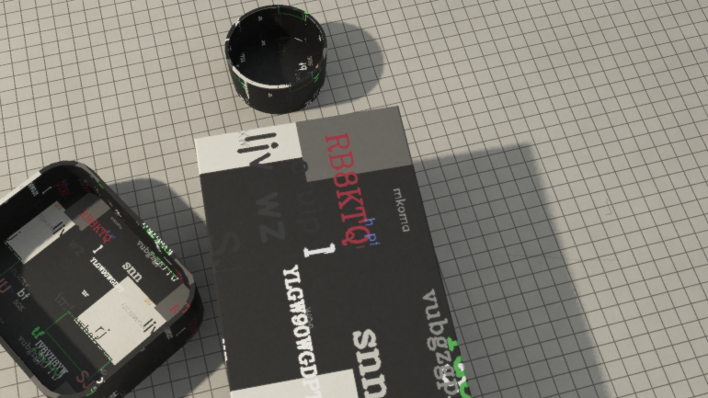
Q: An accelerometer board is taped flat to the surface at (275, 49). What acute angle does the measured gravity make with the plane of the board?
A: about 90 deg
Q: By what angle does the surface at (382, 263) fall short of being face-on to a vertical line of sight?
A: about 0 deg
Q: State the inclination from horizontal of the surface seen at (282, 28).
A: about 86 deg
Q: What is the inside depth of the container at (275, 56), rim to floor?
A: about 2.2 cm
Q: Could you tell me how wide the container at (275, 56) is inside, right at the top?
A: about 4.6 cm
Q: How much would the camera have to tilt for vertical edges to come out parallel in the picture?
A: about 63 deg
